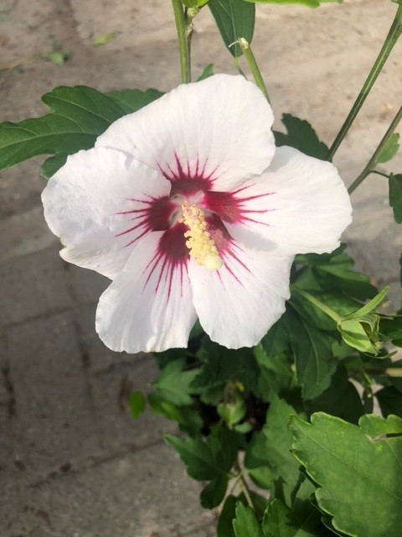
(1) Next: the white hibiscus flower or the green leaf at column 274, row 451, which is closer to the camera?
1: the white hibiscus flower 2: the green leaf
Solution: 1
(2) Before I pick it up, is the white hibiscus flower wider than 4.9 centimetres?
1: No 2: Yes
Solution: 2
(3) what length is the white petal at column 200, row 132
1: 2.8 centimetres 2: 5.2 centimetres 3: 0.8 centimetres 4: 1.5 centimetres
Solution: 2
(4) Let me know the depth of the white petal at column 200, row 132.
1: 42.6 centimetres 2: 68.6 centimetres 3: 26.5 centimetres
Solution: 3
